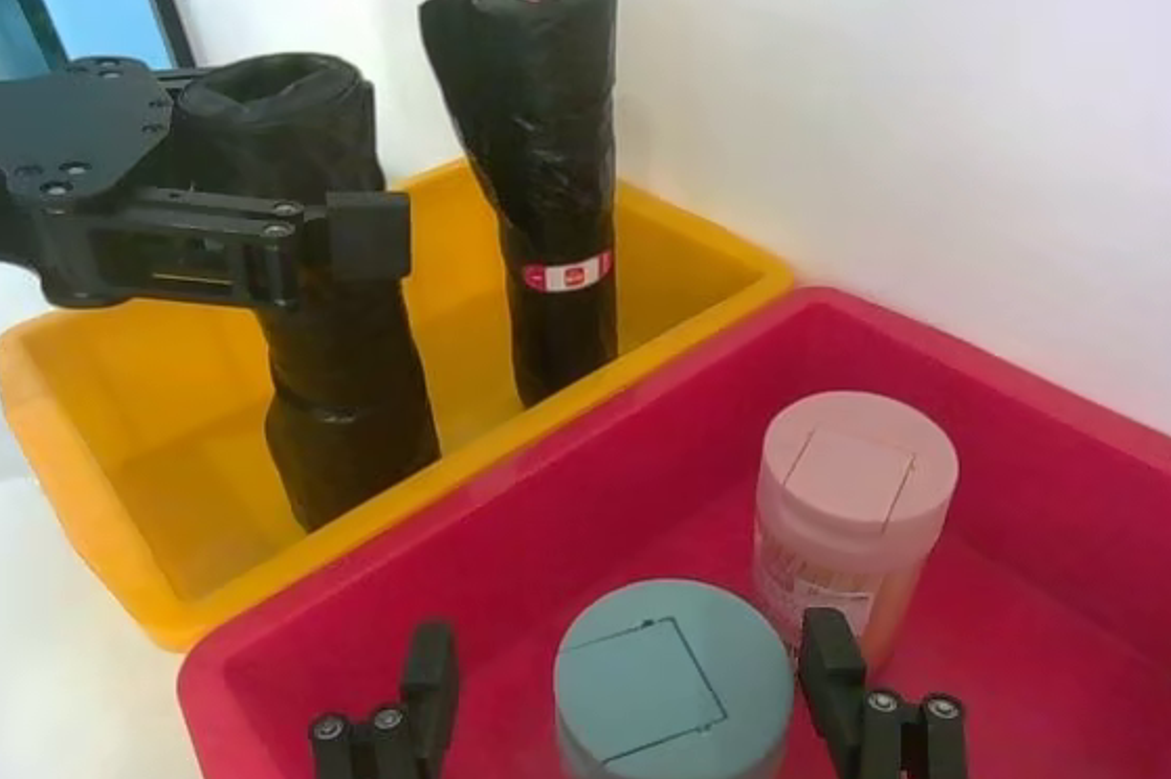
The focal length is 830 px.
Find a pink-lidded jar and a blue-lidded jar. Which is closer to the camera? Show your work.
Pink-lidded jar: pixel (853, 491), depth ≈ 20.2 cm
Blue-lidded jar: pixel (673, 700), depth ≈ 16.1 cm
Comparison: 16.1 < 20.2
Answer: blue-lidded jar
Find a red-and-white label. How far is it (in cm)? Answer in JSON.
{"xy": [568, 275], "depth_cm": 29.1}
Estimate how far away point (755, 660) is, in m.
0.166
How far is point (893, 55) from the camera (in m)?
0.246
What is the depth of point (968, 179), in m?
0.246
